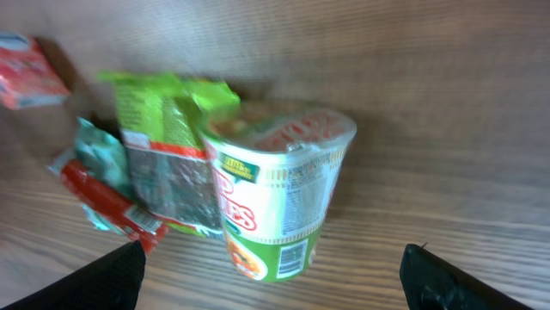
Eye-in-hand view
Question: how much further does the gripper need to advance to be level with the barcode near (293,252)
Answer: roughly 6.5 cm

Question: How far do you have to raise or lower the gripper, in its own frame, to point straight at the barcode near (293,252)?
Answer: 6.0 cm down

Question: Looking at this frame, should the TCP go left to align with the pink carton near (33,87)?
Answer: yes

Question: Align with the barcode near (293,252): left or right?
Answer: right

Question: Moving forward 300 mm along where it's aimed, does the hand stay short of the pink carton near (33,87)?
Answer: no

